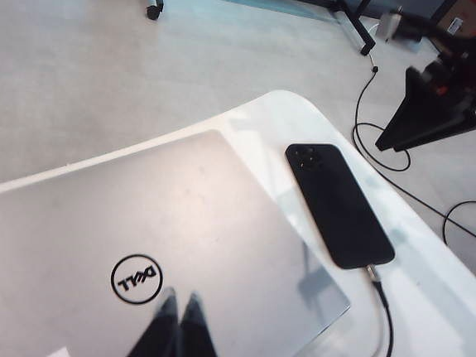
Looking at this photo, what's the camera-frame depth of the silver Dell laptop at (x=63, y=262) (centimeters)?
28.8
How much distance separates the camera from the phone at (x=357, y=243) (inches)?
16.0
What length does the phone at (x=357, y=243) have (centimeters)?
16.1
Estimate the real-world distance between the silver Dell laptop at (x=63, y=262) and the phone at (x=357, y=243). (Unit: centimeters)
29.2
